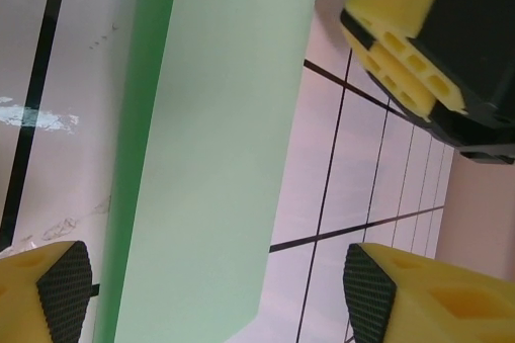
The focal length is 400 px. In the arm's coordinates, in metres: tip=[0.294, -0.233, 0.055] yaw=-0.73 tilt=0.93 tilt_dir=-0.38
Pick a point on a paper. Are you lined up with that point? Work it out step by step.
Paper: pixel (213, 122)
Going straight down, the gripper lands at: (97, 209)
Offset right in the image ≈ 0.048 m
Offset up in the image ≈ 0.020 m
Image right, in the arm's axes = (cos(yaw), sin(yaw)) = (cos(-0.73), sin(-0.73)) = (0.745, -0.667)
Image up, in the arm's axes = (-sin(yaw), cos(yaw)) = (0.667, 0.745)
Move = offset right × image right + offset up × image up = 0.048 × (0.745, -0.667) + 0.020 × (0.667, 0.745) = (0.049, -0.017) m
Goal = tip + move = (0.294, -0.233) + (0.049, -0.017) = (0.343, -0.250) m
Distance to move = √(0.049² + (-0.017)²) = 0.052 m
Lined up (within 0.02 m)? 0.052 ≥ 0.02, so no
